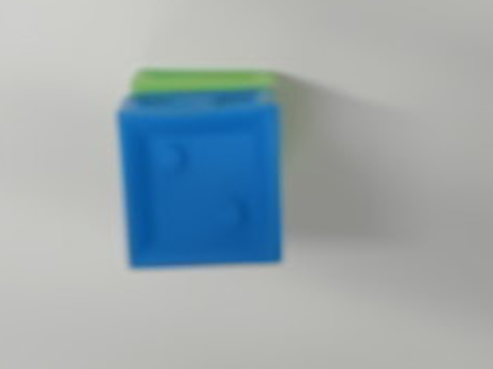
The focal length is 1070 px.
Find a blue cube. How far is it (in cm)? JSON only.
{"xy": [198, 151], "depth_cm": 36.0}
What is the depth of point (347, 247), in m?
0.48
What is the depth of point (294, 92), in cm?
46.1
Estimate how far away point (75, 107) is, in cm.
46.3
